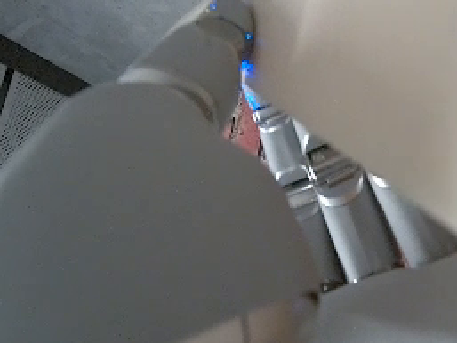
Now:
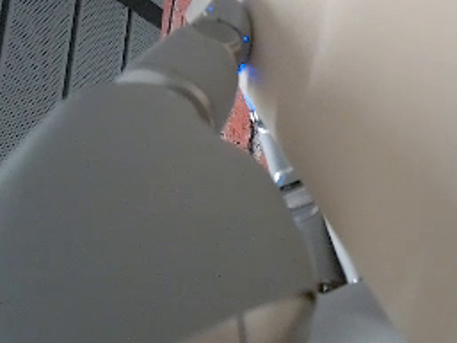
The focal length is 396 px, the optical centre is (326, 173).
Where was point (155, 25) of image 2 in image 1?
hidden
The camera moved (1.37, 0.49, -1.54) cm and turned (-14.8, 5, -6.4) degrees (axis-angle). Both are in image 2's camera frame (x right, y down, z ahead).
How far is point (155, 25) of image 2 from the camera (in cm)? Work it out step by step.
In image 1: hidden, so can't triangulate
Depth: about 160.7 cm
